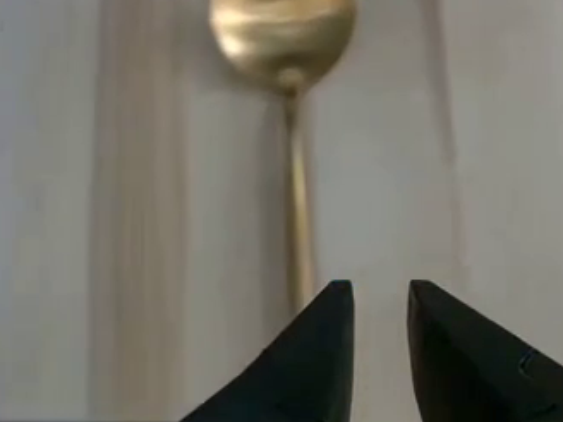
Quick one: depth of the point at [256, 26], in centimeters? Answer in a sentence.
The depth of the point at [256, 26] is 17.8 centimeters.
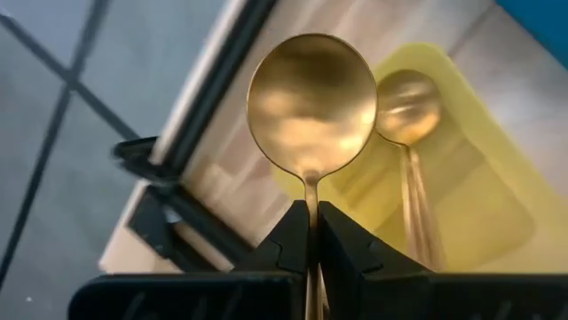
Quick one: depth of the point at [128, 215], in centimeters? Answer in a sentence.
The depth of the point at [128, 215] is 32.1 centimeters.
